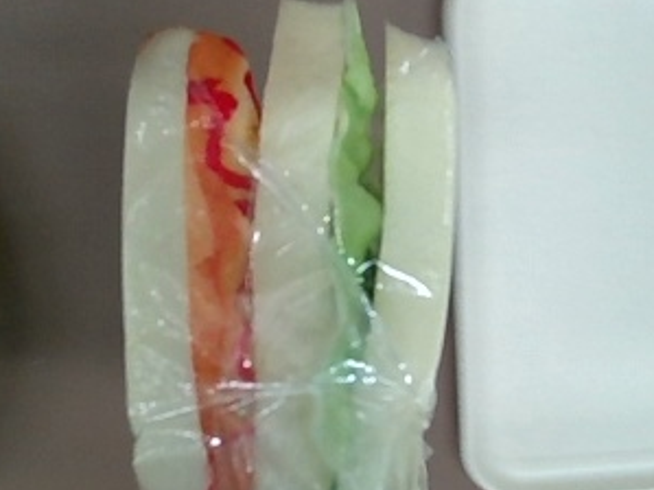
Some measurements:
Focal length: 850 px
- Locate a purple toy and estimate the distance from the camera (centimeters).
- The camera can't see the purple toy from here.
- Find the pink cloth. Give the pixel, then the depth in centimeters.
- The camera can't see the pink cloth from here.
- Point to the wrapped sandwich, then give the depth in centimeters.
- (283, 329), 12.5 centimetres
